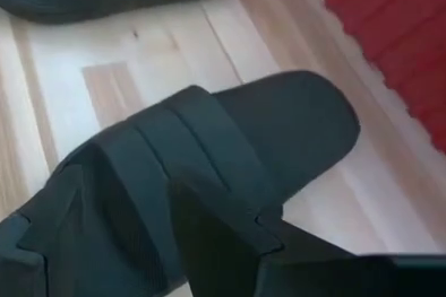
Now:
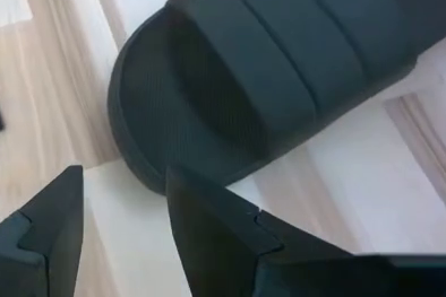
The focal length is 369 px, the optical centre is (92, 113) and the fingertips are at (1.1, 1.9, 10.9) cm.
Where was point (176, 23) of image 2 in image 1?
[98, 160]
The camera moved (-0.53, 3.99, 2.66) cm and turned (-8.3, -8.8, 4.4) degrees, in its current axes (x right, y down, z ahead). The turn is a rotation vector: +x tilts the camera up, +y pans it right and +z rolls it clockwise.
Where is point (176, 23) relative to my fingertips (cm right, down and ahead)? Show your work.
Match in image 1: (98, 160)
Lens distortion: small
With the camera's turn undone = (98, 160) rotated by (8.3, 8.8, -4.4) degrees = (157, 104)
Shift in y = 104 - 23 = 81 px
Pixels from centre = 104 - 113 = -9 px
Depth = (focal length × move down - pixels from centre × move ahead) / shift = (369 × 3.99 - (-9) × 2.66) / 81 = (1472.31 - (-23.94)) / 81 = 1496.25 / 81 = 18.5 cm
Right of the camera = (x - centre x) × depth / focal length = (176 - 92) × 18.5 / 369 = 4.2 cm
Down from the camera = (y - centre y) × depth / focal length = (23 - 113) × 18.5 / 369 = -4.5 cm
Offset = (right, down, depth) - fingertips = (4.2, -4.5, 18.5) - (1.1, 1.9, 10.9) = (3.1, -6.4, 7.6) cm
Between the fingers? no
